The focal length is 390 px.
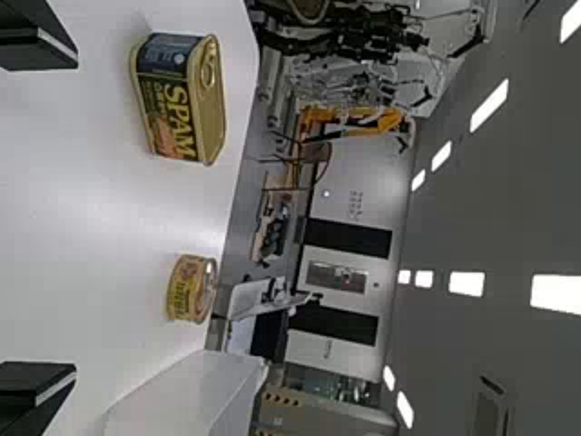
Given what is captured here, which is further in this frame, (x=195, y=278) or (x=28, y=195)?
(x=195, y=278)

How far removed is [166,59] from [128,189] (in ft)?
0.335

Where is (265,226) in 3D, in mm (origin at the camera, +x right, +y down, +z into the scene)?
(-323, 105, 5089)

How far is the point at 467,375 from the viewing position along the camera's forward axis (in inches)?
176.09

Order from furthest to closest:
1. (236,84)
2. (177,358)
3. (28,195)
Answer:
(236,84) > (177,358) > (28,195)

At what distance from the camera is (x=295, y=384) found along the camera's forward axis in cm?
847.9

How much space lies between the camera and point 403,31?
8.905 feet

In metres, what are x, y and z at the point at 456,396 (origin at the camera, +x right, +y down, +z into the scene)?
(1.921, 2.079, 4.647)

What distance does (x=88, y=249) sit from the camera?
260mm

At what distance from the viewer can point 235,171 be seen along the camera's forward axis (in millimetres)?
590

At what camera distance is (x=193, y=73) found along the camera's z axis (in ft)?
0.873

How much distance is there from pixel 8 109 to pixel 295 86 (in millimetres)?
4673

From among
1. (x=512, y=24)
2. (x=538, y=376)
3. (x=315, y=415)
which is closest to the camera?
(x=538, y=376)

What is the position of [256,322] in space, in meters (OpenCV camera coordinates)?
(-0.135, 0.413, 1.552)

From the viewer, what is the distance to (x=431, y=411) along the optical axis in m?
5.336

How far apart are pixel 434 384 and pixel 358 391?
127.87 inches

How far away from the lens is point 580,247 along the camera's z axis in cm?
304.2

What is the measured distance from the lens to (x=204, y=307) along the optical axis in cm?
43.9

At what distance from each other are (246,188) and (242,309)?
2.723m

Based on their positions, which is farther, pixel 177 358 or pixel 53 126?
pixel 177 358

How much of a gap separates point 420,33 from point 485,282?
286.3 cm

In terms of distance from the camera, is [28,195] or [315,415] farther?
[315,415]

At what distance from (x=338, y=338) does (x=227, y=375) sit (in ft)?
27.206
